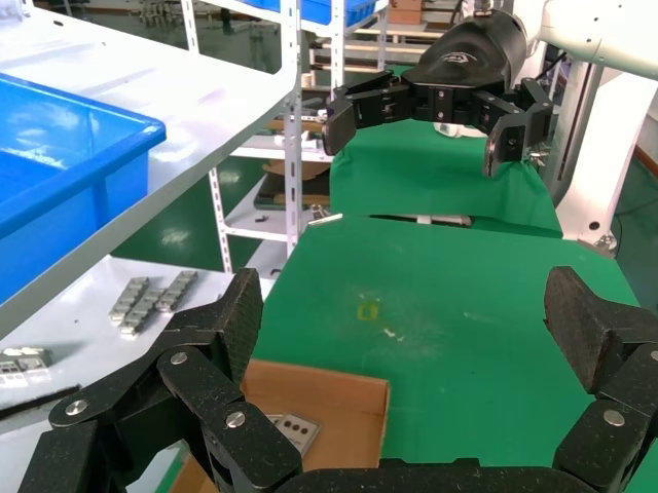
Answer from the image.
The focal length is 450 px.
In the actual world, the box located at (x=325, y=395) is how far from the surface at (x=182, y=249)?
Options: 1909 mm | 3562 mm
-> 1909 mm
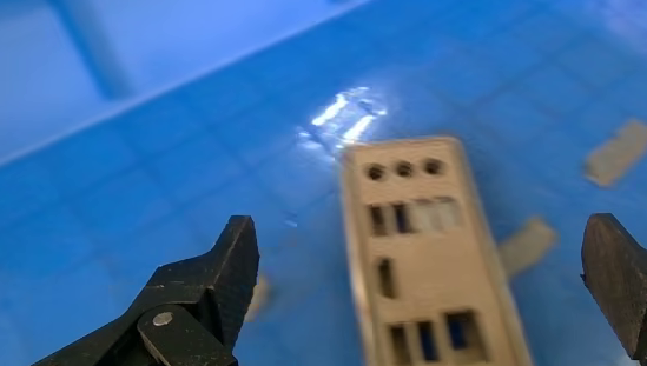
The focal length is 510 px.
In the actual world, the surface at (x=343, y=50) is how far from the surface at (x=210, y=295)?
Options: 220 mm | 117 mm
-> 220 mm
